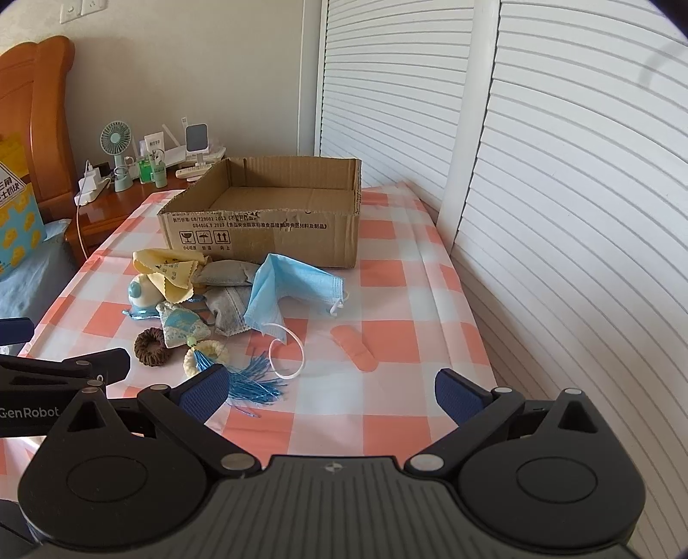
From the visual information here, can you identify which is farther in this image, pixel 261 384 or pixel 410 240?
pixel 410 240

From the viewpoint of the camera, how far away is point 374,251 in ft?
1.446

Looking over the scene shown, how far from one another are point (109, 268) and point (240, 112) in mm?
820

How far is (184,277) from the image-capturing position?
328mm

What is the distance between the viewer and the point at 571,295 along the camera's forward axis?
30.9 centimetres

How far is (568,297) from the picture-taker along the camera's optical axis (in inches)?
12.33

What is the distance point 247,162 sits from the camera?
0.551 meters

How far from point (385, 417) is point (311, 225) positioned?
0.222m

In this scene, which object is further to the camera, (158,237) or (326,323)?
(158,237)

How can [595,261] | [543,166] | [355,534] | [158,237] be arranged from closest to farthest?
[355,534]
[595,261]
[543,166]
[158,237]

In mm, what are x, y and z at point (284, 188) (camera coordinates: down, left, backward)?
(-201, 91, -576)

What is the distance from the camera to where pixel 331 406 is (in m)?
0.260

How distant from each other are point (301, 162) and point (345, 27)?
0.559 meters

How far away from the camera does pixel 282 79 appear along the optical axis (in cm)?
93.0

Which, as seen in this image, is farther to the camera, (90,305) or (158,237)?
(158,237)

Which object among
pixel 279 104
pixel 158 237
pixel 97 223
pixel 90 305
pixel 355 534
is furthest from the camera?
pixel 279 104

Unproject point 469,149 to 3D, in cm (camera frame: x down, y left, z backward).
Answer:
(-21.6, -20.3, -41.0)

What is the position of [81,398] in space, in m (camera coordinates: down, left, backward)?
(0.029, 0.070, -0.066)

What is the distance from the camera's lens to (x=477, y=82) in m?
0.348

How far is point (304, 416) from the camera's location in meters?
0.252

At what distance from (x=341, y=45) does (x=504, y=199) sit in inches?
28.98

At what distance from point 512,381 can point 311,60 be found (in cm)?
111.9

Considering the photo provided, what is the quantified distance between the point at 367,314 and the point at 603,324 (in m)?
0.282
